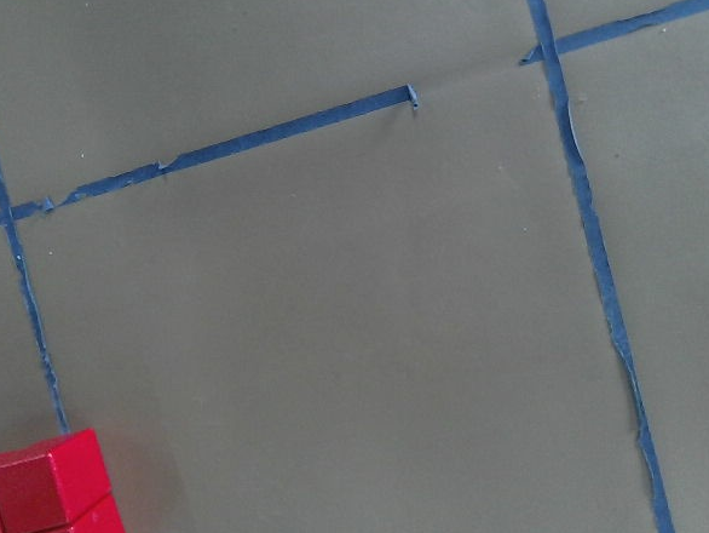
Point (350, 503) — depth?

38.9 cm

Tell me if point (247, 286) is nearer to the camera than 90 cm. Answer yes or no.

yes

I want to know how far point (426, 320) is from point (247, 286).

12.6 cm

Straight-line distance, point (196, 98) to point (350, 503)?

30.0 cm

